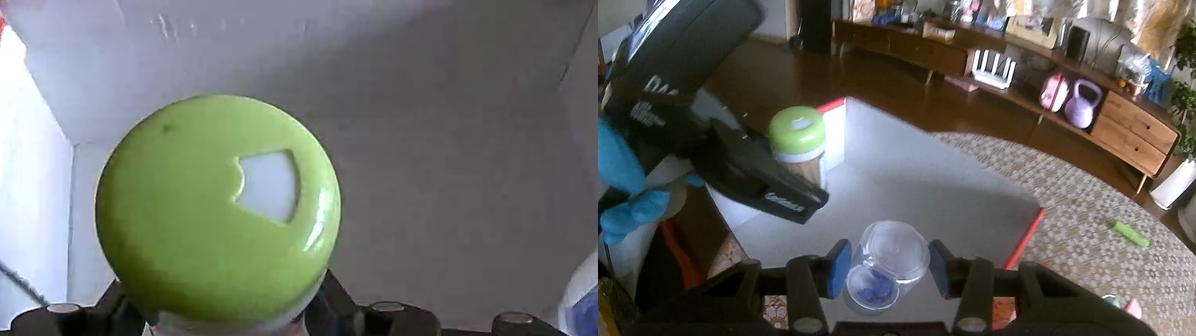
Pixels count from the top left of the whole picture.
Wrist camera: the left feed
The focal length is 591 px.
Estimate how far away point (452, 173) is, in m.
0.276
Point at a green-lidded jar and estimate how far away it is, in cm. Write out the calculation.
Location: (218, 218)
Endpoints: (95, 197), (340, 222)
Apparent span = √((340 - 95)² + (222 - 197)²) = 246 px
True span ≈ 4.3 cm
Distance from the camera = focal length × true span / apparent span = 591 × 4.3 / 246 = 10.3 cm
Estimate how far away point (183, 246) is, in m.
0.093
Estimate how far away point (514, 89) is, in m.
0.293
